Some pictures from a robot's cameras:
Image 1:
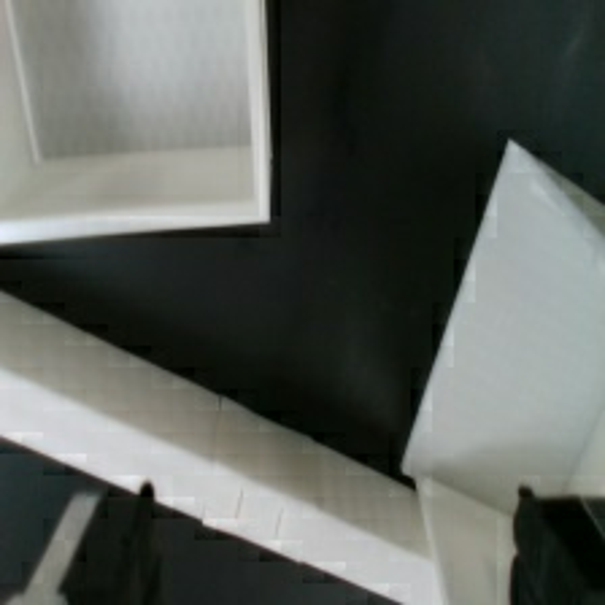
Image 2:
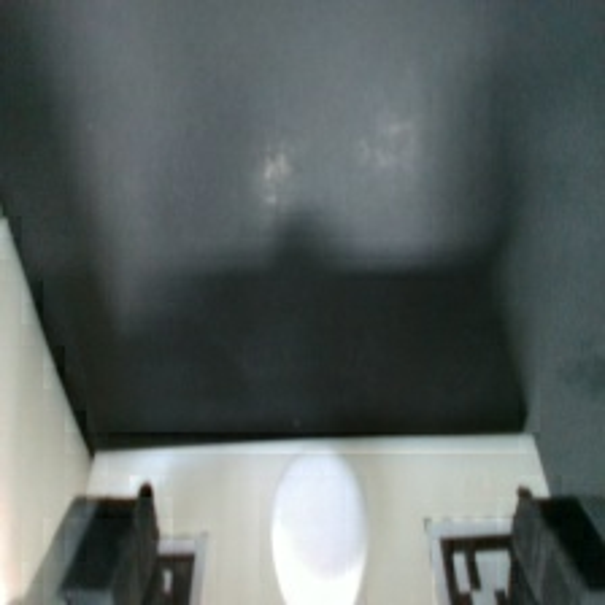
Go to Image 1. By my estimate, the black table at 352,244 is 0.205 m from the camera.
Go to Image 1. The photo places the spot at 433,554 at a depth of 0.225 m.
